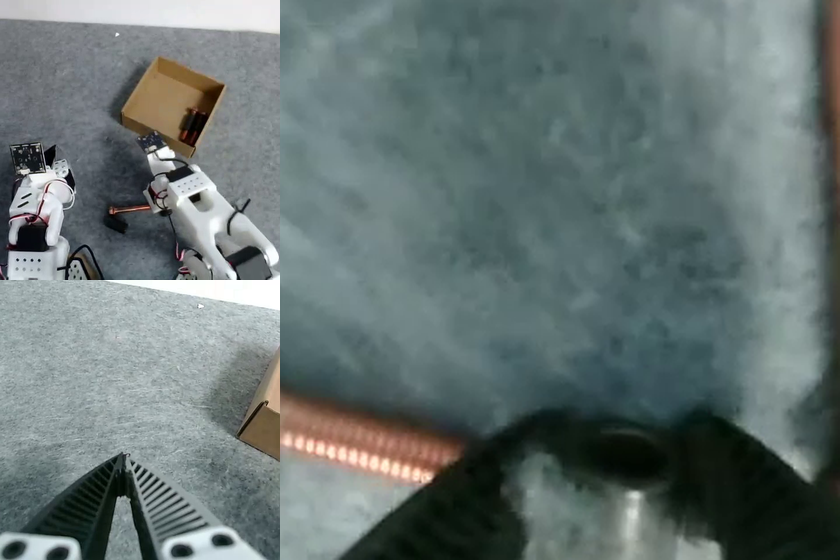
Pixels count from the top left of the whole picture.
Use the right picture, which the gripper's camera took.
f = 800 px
Pixel [656, 417] lies at roughly 4.6 inches from the camera.
Looking through the camera, pixel [836, 417] is about 4.5 inches away.
The camera is separated from pixel [340, 429] by 4.5 inches.
The distance from the camera to pixel [525, 441] is 4.3 inches.
The distance from the camera to pixel [398, 397] is 4.7 inches.
The image puts pixel [728, 240] at a depth of 4.2 inches.
